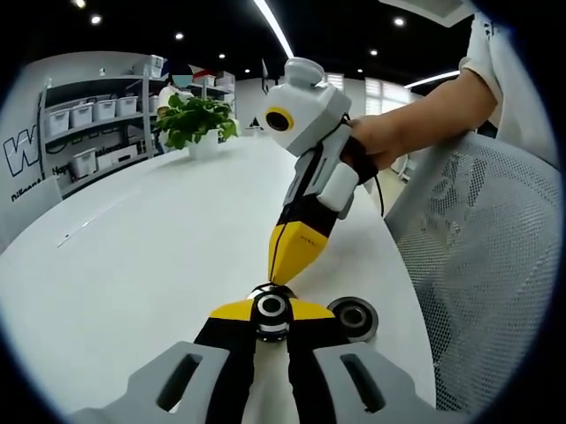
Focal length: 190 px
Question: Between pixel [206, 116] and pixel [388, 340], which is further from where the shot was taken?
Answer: pixel [206, 116]

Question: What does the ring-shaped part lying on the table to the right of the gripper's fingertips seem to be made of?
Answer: Dark metal

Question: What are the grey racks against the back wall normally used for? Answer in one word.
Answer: Storage

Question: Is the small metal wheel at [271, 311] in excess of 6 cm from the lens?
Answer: yep

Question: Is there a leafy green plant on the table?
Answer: Yes, a leafy green plant is on the table.

